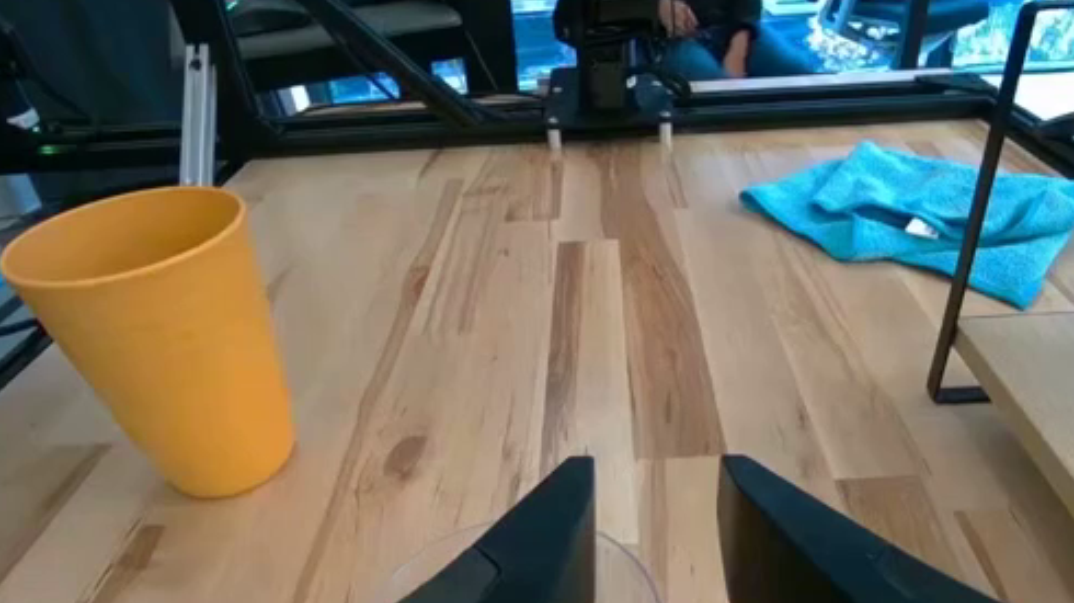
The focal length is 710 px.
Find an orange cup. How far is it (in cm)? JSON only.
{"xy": [134, 277], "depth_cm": 24.5}
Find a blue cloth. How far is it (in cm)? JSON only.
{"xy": [851, 200], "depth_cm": 52.4}
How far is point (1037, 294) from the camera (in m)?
0.432
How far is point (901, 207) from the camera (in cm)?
50.2
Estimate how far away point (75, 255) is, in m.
0.290
